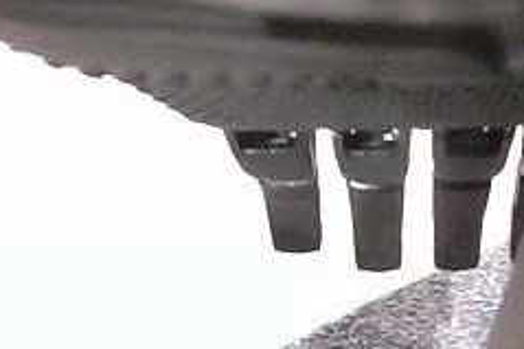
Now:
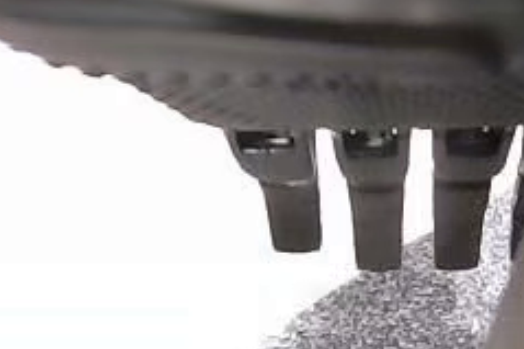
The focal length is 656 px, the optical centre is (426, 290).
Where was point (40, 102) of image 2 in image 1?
[10, 118]
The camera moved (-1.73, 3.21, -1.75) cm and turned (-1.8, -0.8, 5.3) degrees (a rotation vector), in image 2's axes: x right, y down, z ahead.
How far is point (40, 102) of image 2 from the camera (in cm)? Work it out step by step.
Match in image 1: (10, 118)
Lens distortion: small
Corrected for the turn = (10, 118) rotated by (1.8, 0.8, -5.3) degrees = (5, 136)
Shift in x = 5 - 40 = -35 px
Pixels from centre = 5 - 426 = -421 px
Depth = (focal length * move right - pixels from centre * move ahead) / shift = (656 * (-1.73) - (-421) * (-1.75)) / (-35) = (-1134.88 - 736.75) / (-35) = -1871.63 / (-35) = 53.5 cm
